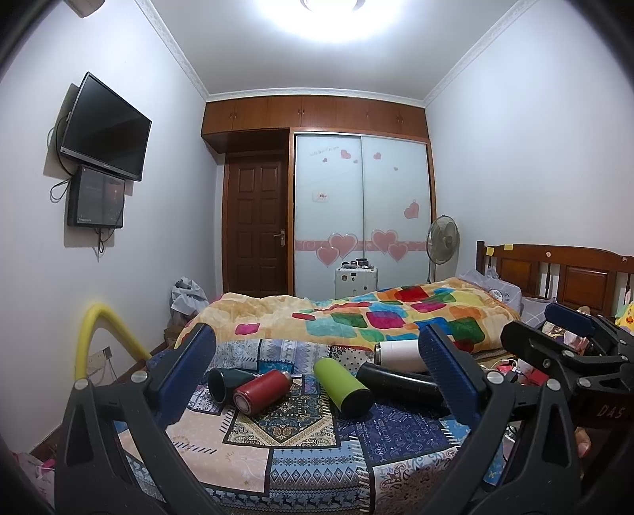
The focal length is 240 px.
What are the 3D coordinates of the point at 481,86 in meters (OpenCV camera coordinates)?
(1.317, -1.364, 1.265)

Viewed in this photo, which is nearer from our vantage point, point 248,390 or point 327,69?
point 248,390

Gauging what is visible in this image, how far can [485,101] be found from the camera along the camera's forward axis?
1.280 metres

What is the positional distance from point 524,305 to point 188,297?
91.60 inches

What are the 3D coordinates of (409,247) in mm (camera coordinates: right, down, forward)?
(949, -77, 2416)

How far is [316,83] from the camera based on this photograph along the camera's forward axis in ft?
7.011

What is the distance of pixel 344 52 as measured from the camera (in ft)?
5.177

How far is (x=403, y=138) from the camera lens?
234.9 centimetres

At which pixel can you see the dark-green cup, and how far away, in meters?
[226,382], 0.383 meters

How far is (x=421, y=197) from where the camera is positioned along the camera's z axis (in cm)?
240.4

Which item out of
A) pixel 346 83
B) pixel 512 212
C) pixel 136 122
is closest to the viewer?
pixel 136 122

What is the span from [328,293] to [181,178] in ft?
5.984

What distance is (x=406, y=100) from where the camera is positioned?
7.504ft

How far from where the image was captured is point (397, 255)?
241.4 centimetres

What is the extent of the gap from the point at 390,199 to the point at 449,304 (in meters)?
1.562

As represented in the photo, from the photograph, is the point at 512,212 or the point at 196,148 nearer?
the point at 512,212

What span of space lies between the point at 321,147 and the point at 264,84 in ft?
3.240

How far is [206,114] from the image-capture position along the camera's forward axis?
7.251 feet
